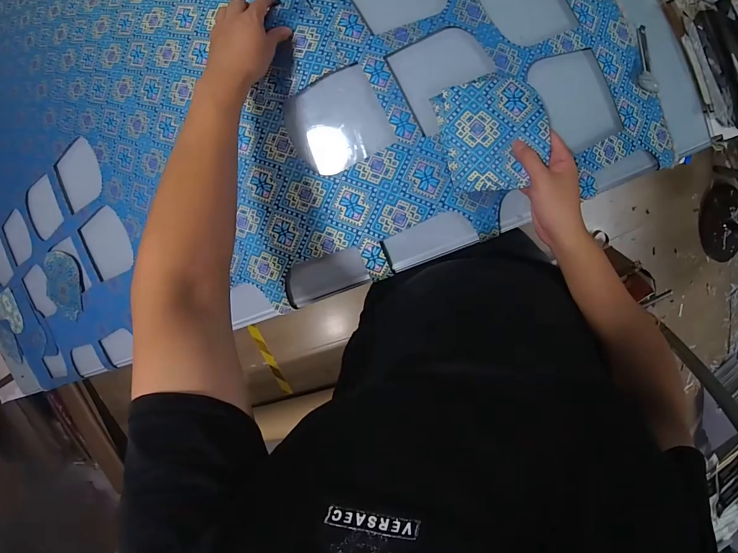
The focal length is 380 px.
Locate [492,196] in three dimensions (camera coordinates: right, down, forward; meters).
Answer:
(0.160, -0.099, 0.462)

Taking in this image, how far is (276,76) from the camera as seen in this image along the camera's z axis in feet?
1.460

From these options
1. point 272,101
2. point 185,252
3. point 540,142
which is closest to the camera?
point 185,252

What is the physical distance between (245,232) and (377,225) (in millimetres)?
189

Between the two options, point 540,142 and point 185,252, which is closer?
point 185,252

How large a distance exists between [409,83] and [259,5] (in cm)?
21.1

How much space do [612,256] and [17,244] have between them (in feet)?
6.136

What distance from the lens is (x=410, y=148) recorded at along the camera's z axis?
0.460m

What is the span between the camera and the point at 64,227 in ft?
1.877

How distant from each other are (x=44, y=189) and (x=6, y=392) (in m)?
0.953

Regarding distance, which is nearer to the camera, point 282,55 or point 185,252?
point 185,252

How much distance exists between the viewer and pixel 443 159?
1.501 ft

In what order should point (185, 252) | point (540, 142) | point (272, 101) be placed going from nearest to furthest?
point (185, 252), point (540, 142), point (272, 101)

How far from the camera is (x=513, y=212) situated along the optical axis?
48.5 centimetres

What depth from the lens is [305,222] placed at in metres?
0.509

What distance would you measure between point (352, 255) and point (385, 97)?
21.4 cm

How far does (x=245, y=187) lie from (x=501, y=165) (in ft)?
1.120

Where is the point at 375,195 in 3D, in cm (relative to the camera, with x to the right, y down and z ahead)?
(1.0, -10.3, 48.6)

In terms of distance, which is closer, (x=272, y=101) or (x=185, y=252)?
(x=185, y=252)

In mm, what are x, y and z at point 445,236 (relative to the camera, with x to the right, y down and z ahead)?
(102, -52, 495)

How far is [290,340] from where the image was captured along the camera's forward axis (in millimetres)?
1650

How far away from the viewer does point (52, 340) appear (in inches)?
26.88

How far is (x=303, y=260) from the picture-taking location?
0.528 metres
